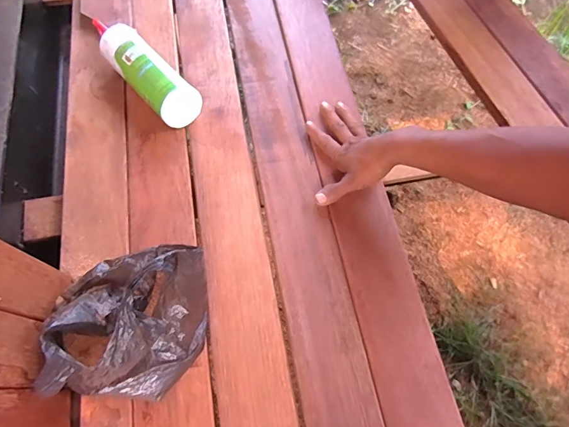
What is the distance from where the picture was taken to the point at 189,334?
430 millimetres

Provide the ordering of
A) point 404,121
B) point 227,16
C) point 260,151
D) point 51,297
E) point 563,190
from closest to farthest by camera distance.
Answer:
point 563,190
point 51,297
point 260,151
point 227,16
point 404,121

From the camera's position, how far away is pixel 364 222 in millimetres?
523

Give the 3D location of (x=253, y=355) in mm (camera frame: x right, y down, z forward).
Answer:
(-38, 173, 451)

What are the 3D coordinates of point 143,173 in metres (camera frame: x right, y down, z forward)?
(-0.203, -0.057, 0.544)

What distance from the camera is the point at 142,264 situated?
42.5 centimetres

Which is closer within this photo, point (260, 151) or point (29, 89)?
point (260, 151)

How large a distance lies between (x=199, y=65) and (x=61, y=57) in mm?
336

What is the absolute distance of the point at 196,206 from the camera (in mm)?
534

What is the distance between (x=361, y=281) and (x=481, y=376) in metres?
0.941

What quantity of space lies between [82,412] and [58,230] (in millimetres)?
247

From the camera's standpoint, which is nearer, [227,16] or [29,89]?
[29,89]

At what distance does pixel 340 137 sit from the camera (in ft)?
1.857

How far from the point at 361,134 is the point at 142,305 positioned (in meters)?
0.381

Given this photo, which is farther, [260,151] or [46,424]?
[260,151]

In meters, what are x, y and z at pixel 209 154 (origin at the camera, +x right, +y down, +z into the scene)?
(-0.114, -0.090, 0.570)

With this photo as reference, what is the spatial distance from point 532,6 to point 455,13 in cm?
158.4

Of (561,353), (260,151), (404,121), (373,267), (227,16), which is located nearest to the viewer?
(373,267)

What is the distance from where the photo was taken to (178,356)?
42.2cm

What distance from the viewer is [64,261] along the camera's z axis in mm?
495

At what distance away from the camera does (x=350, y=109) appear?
58.8cm

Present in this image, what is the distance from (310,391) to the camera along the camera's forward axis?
0.434m

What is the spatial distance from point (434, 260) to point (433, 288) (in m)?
0.104
